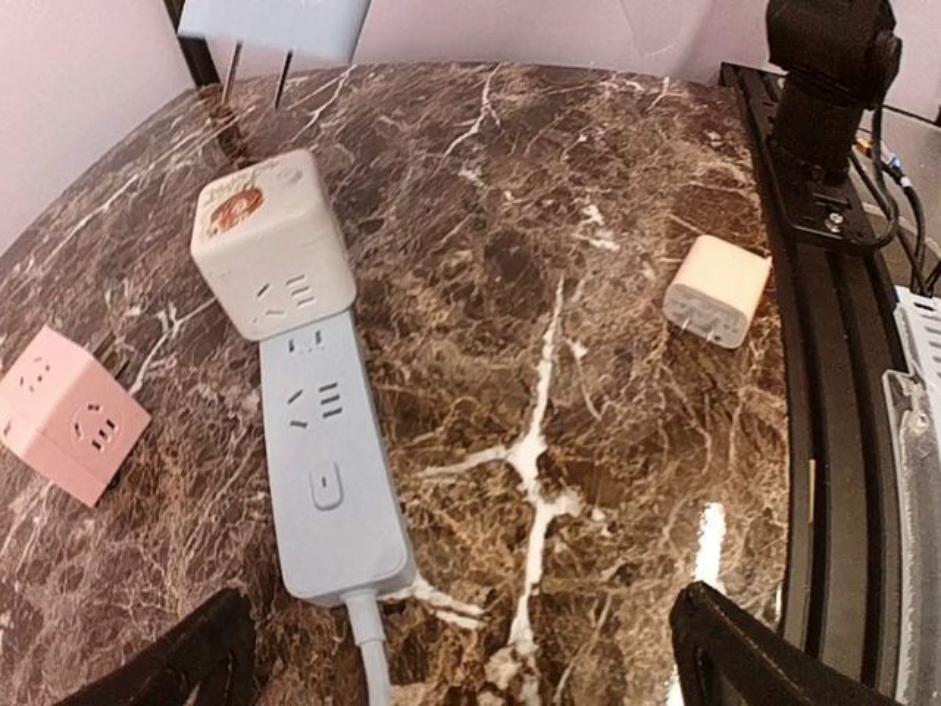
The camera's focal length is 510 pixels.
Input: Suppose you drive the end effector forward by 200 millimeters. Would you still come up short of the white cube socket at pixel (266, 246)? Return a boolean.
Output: false
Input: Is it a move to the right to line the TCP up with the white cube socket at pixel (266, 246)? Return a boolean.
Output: false
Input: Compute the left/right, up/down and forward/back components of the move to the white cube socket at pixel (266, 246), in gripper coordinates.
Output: 76 millimeters left; 52 millimeters up; 117 millimeters forward
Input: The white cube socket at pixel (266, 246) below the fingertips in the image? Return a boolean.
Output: false
